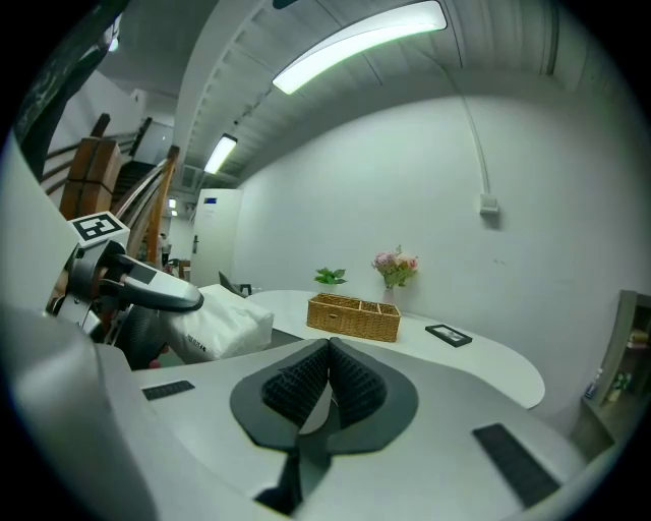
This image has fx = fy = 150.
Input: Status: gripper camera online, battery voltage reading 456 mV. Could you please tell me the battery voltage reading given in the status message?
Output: The battery voltage reading is 456 mV.
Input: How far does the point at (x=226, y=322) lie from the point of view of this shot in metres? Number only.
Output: 0.127
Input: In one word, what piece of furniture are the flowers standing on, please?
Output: Table
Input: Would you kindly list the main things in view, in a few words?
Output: Basket, flowers, green plant, picture frame, white bag, staircase
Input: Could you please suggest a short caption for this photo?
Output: Gripper facing a decorated white table
